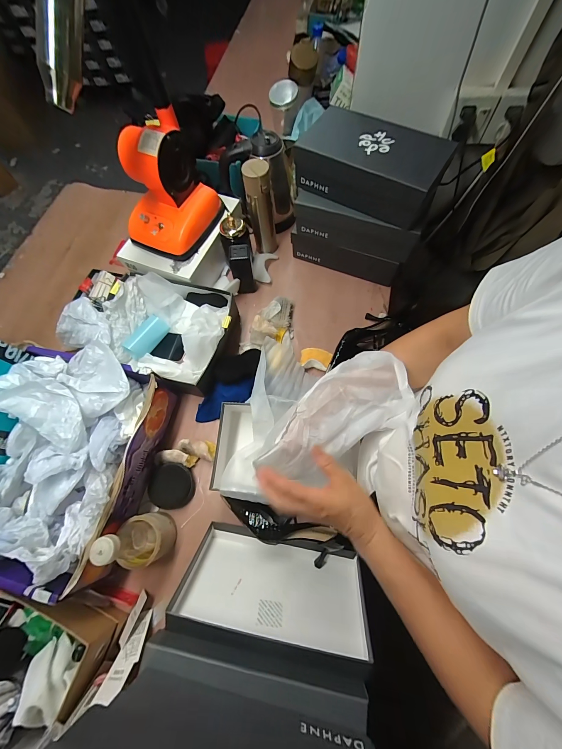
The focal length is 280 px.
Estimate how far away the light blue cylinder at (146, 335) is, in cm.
69.1
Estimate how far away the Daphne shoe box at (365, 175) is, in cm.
62.9
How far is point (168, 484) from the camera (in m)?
0.599
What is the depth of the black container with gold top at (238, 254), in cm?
75.7
